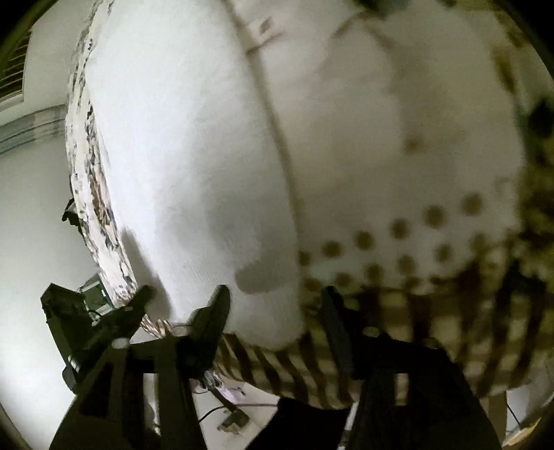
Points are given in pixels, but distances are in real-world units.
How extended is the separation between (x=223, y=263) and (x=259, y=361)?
103 mm

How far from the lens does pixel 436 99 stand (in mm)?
68

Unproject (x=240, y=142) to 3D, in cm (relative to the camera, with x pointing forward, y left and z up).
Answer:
(13.0, 2.2, 5.6)

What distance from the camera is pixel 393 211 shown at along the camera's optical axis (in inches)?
4.03

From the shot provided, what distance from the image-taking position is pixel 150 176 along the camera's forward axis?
0.625ft

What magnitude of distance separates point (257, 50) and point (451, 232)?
0.16m

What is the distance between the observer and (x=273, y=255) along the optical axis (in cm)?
14.8

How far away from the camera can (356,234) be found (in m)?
0.12

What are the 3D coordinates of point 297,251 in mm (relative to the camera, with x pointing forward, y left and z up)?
(141, -15, -14)

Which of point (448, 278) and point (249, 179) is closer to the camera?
point (448, 278)

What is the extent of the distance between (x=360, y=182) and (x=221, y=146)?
93 millimetres

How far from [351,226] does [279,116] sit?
76 mm

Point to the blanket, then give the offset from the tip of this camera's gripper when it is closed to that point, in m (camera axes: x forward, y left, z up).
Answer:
(416,145), offset (-0.045, -0.069, 0.078)

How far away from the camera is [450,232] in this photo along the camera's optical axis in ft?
0.29

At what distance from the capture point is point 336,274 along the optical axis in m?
0.13

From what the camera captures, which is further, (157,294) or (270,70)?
(157,294)

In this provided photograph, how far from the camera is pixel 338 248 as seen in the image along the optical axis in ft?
0.41

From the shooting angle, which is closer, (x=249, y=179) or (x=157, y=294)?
(x=249, y=179)
